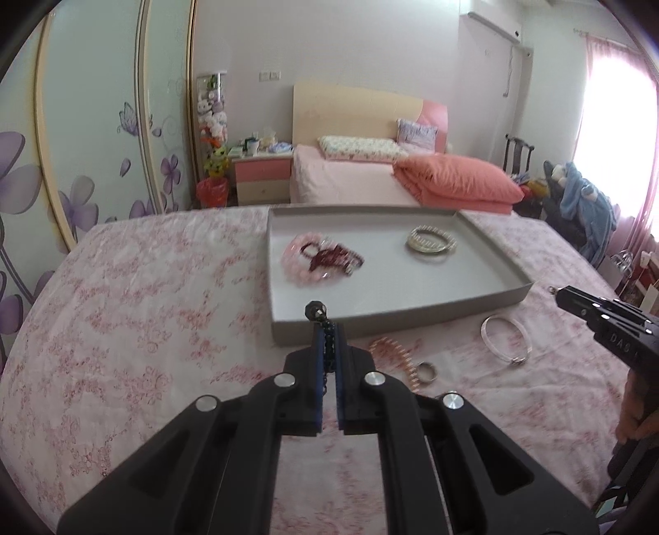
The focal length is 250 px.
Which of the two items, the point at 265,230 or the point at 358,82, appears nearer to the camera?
the point at 265,230

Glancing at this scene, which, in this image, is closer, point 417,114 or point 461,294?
point 461,294

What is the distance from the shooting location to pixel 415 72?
67.31 inches

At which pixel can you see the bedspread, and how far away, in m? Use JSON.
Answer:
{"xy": [136, 312], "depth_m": 0.216}

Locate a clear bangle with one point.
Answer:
(505,338)

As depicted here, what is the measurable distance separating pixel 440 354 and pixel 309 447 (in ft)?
0.474

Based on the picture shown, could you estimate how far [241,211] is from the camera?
0.406 metres

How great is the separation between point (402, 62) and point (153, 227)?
2400 millimetres

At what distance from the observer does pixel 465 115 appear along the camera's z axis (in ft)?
6.655

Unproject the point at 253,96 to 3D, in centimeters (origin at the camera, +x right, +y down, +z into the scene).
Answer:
(-61.9, -141.8, 167.2)

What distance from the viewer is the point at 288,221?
35.3 cm

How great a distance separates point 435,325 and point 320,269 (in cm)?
13.8

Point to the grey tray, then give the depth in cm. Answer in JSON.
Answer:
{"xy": [371, 321], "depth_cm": 20.8}

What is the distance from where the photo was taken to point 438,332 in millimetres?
233

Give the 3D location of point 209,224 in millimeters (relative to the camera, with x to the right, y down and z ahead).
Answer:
(-188, -70, 367)

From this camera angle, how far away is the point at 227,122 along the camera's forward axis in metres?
1.754

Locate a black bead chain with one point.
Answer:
[328, 343]

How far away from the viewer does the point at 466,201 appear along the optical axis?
116.3 cm

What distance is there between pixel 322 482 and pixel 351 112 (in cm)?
226.9

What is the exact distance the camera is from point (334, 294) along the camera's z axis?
265mm

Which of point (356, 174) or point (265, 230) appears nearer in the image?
point (265, 230)
